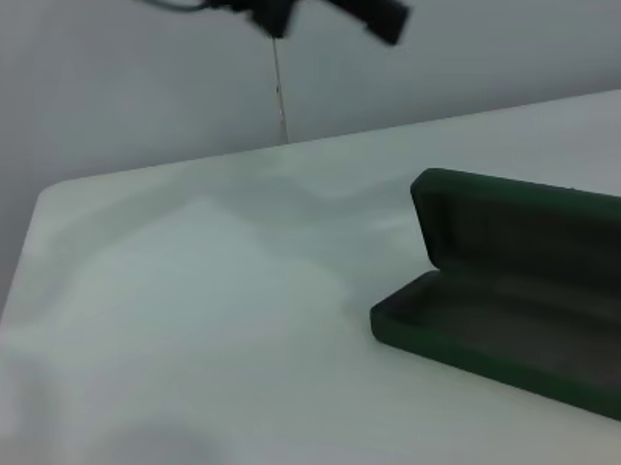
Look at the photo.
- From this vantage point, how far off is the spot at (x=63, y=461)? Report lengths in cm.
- 44.9 cm
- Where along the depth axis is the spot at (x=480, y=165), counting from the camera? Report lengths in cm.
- 73.8 cm
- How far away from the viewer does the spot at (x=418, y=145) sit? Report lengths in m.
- 0.791 m
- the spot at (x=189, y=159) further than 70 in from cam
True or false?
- false
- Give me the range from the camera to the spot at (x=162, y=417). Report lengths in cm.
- 47.4 cm
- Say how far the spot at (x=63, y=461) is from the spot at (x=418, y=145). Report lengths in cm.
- 43.9 cm
